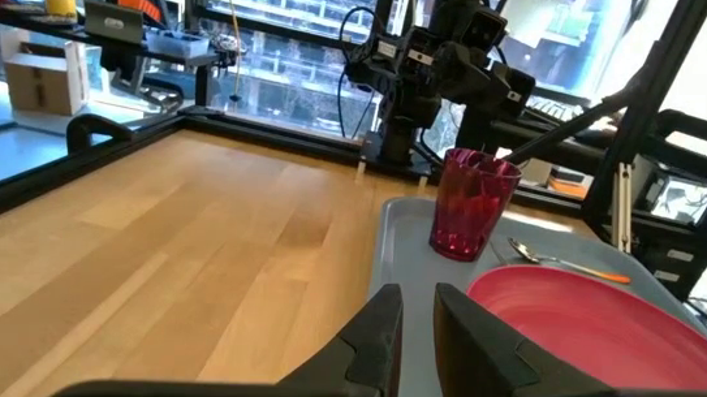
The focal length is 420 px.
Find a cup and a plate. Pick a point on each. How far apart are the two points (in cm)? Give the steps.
Cup: pixel (473, 203), depth ~ 46.1 cm
Plate: pixel (607, 322), depth ~ 42.8 cm
Difference in the image plane ~ 17.9 cm
Depth difference = 46.1 - 42.8 = 3.3 cm
Distance = sqrt(difference in the image plane**2 + depth difference**2) = sqrt(17.9**2 + 3.3**2) = 18.2 cm
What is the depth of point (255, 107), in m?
3.080
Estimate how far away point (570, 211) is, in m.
0.741
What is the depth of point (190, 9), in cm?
290.6
